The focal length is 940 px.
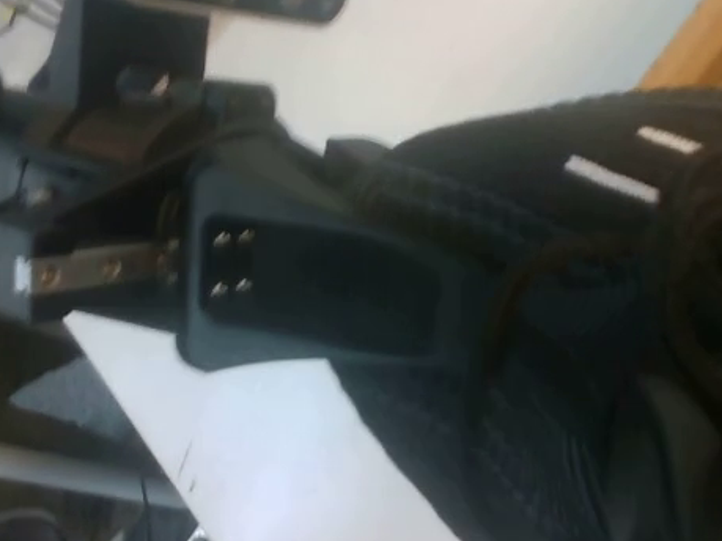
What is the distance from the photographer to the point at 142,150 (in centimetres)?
22.4

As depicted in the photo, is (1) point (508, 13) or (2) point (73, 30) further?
(1) point (508, 13)

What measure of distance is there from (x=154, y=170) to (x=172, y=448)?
1.498 feet

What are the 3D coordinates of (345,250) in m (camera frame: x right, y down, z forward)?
(-0.003, -0.004, 0.205)

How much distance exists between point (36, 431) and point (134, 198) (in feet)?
3.97

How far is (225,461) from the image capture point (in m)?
0.61

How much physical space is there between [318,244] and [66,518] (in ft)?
4.16

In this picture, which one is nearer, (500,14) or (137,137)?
(137,137)

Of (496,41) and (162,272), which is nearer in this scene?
(162,272)

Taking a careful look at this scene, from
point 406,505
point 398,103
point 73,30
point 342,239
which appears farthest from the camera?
point 398,103

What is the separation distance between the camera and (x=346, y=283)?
0.679ft

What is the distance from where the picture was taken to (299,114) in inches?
26.83

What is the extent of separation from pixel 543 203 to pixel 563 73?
1.219ft

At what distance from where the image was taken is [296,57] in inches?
27.72

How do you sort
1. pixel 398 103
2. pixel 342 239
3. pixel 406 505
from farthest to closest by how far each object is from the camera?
pixel 398 103 → pixel 406 505 → pixel 342 239

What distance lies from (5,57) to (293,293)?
36.14 inches

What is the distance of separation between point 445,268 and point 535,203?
23 mm

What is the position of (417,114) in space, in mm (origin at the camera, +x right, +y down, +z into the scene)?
(36, -100, 606)

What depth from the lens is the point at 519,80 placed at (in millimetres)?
563

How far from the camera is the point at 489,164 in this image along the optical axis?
20.4 centimetres

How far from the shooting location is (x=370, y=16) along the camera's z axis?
66.8 centimetres

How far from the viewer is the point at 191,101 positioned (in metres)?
0.24

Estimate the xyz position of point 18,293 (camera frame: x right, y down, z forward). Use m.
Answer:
(-0.074, 0.005, 0.202)
